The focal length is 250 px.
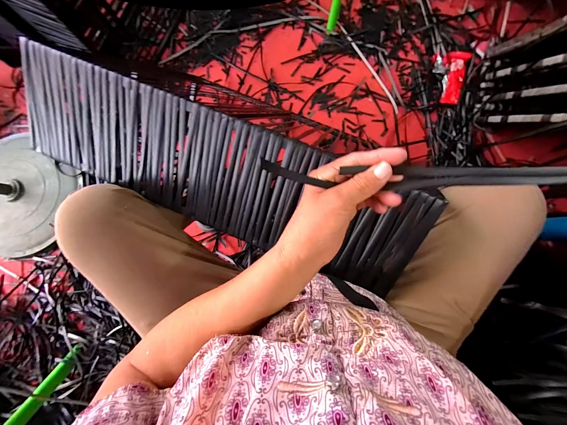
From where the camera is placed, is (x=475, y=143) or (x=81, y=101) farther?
(x=475, y=143)

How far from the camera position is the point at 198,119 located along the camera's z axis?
0.371 meters

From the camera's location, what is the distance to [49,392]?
72.7 centimetres

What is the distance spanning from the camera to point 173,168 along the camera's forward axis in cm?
41.3

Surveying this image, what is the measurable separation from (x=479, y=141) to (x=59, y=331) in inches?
60.13

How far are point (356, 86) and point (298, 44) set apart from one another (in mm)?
278

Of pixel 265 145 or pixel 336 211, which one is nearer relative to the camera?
pixel 336 211

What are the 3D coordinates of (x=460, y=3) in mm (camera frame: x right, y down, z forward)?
(675, -796, 955)

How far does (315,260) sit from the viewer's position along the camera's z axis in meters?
0.250

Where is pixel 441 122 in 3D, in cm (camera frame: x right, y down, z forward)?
(55.9, -31.9, 88.7)

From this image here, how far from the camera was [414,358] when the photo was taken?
0.216m

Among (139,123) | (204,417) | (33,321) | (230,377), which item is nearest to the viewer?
(204,417)

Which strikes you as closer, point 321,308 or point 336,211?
point 336,211

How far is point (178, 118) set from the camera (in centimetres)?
38.1

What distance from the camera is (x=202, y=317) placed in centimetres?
25.4

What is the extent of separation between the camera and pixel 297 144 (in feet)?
1.147

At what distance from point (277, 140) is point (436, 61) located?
0.922 m

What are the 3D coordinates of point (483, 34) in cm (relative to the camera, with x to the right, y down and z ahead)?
(76.0, -67.4, 95.2)

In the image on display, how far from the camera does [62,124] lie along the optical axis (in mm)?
434

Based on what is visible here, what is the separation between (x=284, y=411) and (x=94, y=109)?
49.7 centimetres

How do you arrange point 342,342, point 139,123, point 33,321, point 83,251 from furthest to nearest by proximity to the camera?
1. point 33,321
2. point 139,123
3. point 83,251
4. point 342,342

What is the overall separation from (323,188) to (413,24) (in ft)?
3.664

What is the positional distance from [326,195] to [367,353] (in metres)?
0.151
